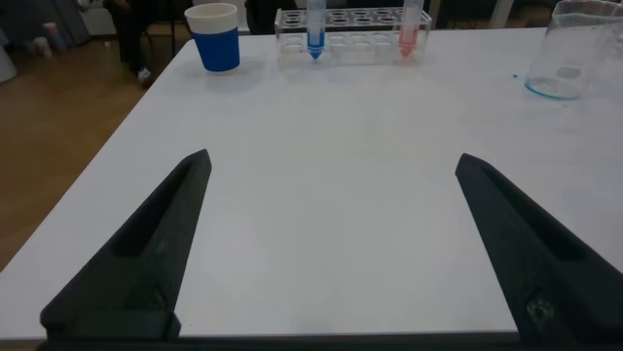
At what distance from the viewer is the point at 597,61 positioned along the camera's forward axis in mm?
386

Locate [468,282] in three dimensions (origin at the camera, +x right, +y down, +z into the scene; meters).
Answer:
(0.123, 0.081, 0.236)

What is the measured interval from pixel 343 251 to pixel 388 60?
37.5 cm

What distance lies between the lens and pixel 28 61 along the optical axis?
7.992 feet

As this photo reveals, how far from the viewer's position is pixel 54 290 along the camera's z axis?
0.241 m

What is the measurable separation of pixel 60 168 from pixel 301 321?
5.590ft

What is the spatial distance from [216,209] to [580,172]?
0.369m

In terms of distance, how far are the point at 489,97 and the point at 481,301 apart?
312mm

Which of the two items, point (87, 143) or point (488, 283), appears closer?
point (488, 283)

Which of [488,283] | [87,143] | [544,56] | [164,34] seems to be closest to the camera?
[488,283]

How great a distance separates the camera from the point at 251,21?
1.318 m

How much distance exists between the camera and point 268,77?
0.492m

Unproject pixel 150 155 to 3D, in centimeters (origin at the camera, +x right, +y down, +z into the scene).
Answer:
(-17.8, -2.2, 35.8)

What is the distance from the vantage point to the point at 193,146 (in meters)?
0.367

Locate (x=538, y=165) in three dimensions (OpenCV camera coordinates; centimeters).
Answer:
(24.6, -1.0, 32.9)

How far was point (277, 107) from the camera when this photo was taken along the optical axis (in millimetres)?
426

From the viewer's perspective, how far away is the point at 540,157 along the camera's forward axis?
1.110 feet

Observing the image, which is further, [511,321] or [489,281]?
[489,281]

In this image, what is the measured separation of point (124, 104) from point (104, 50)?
3.471 ft

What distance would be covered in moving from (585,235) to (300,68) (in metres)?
0.415

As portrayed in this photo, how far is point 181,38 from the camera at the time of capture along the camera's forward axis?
2791 millimetres

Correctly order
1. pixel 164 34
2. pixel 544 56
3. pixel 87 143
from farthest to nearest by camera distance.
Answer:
pixel 164 34, pixel 87 143, pixel 544 56

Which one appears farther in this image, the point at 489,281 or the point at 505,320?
the point at 489,281
